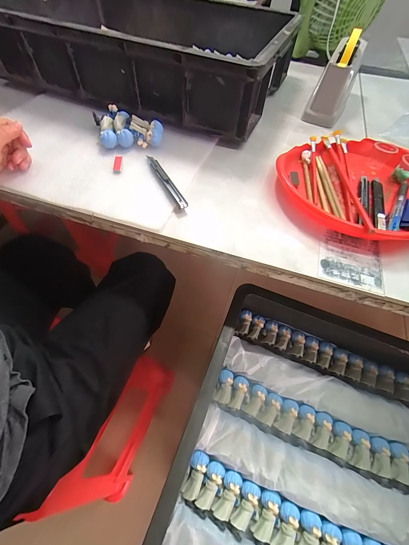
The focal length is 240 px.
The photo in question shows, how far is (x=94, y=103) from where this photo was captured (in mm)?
480

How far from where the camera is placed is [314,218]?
330mm

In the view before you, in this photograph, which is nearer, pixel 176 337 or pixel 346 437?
pixel 346 437

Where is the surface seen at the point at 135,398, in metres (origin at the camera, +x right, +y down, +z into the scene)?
(-0.259, 0.473, 0.896)

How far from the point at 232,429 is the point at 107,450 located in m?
0.654

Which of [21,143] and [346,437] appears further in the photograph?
[346,437]

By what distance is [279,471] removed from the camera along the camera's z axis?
1.159 ft

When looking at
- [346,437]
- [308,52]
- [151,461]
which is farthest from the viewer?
[151,461]

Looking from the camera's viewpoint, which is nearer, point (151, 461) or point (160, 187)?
point (160, 187)

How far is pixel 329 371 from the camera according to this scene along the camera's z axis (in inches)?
17.28

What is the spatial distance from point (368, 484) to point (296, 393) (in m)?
0.145

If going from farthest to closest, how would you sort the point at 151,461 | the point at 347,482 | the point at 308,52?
the point at 151,461 > the point at 308,52 > the point at 347,482

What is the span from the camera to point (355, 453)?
0.385 m

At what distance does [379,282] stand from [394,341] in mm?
188

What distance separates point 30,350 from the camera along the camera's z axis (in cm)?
34.1

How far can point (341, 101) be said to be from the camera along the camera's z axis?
0.484 metres

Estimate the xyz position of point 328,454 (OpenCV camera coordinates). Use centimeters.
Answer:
(19.6, 28.7, 37.7)

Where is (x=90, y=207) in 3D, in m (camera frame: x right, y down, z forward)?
(-0.157, -0.091, 0.325)

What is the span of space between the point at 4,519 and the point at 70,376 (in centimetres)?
16.9

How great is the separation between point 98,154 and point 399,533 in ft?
2.341

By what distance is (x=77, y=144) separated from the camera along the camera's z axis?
1.366 ft

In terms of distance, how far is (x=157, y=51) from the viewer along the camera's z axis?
35.9 centimetres

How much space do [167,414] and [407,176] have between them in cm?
96.9
